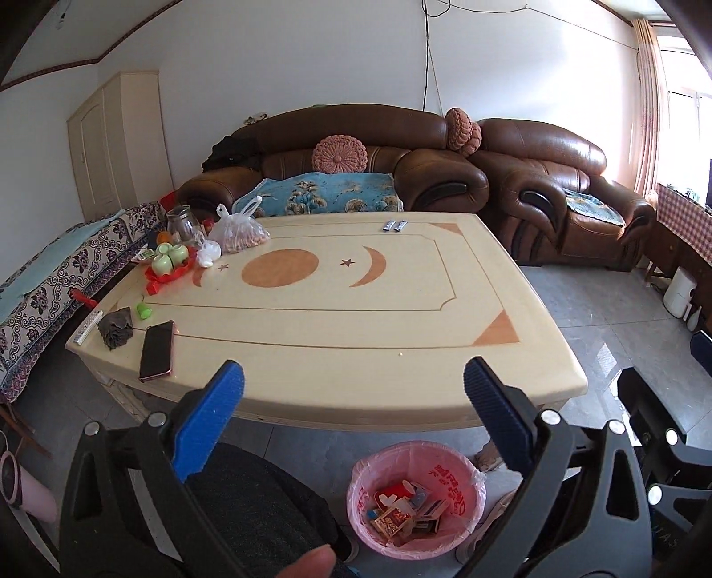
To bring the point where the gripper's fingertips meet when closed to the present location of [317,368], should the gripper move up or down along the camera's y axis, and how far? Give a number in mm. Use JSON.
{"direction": "down", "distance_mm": 96}

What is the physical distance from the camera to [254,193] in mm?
1493

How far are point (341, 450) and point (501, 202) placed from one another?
1371 millimetres

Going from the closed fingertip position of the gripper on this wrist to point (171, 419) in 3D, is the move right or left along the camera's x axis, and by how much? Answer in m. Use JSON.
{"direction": "left", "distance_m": 0.061}

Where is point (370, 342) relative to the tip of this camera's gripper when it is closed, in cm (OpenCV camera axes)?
(2.4, 6.0, 33.0)

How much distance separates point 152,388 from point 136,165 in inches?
96.76

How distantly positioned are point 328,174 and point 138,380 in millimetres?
1524

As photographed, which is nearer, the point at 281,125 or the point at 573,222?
the point at 573,222

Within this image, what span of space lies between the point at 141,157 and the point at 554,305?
3345 mm

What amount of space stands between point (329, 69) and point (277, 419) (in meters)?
2.238

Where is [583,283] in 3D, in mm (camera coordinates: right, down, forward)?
(1408, -16, 1271)

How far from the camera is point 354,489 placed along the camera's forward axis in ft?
1.303

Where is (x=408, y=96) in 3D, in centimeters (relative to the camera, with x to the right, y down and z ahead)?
(39.6, -144.4, 168.7)

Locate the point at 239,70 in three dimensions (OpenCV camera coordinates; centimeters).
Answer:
(-98.4, -180.8, 160.2)

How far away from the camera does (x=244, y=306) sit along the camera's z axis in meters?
0.558

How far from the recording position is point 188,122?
1.868 meters

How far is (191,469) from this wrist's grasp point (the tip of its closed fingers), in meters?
0.090

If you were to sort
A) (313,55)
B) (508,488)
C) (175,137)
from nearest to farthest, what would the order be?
(508,488), (313,55), (175,137)

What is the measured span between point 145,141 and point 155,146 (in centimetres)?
15.1

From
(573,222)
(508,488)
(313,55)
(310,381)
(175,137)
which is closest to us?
(310,381)

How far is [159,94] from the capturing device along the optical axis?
5.489 feet

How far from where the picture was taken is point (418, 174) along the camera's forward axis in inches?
49.01

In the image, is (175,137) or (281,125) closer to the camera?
(281,125)

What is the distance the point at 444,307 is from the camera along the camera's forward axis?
0.524 m

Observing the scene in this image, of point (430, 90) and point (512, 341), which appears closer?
point (512, 341)

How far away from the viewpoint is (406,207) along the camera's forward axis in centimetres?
134.8

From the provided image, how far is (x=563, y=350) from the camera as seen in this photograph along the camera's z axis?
395 millimetres
